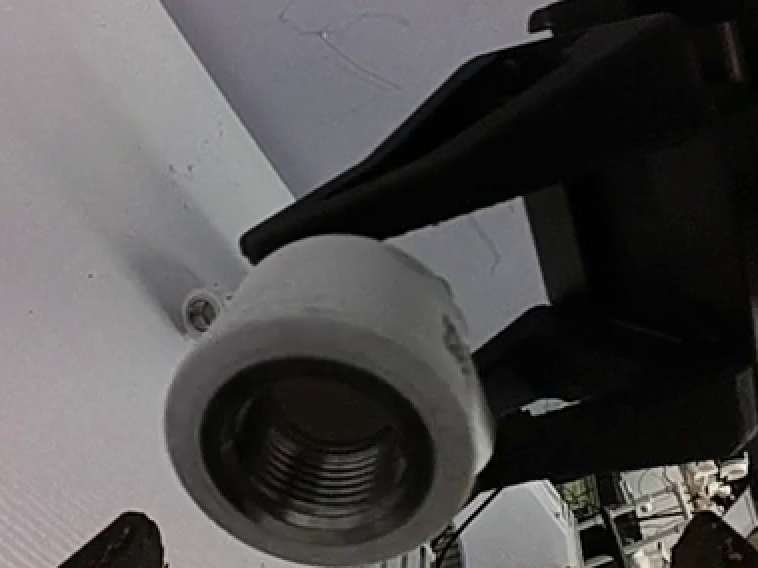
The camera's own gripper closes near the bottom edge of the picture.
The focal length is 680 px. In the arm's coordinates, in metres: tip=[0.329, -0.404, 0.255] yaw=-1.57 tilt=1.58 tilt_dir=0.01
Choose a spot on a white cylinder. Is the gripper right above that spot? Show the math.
White cylinder: at (329, 417)
Going straight down, the gripper lands at: (427, 548)
Error right in the image ≈ -0.029 m
Error up in the image ≈ 0.002 m
Image right, in the arm's axes = (cos(yaw), sin(yaw)) = (cos(-1.57), sin(-1.57)) = (0.001, -1.000)
Image up, in the arm's axes = (-sin(yaw), cos(yaw)) = (1.000, 0.001)
Move = error right × image right + error up × image up = -0.029 × (0.001, -1.000) + 0.002 × (1.000, 0.001) = (0.002, 0.029) m
Target = tip + move = (0.329, -0.404) + (0.002, 0.029) = (0.331, -0.375) m
Distance to move = √(0.002² + 0.029²) = 0.029 m
Lined up (within 0.02 m)? 0.029 ≥ 0.02, so no
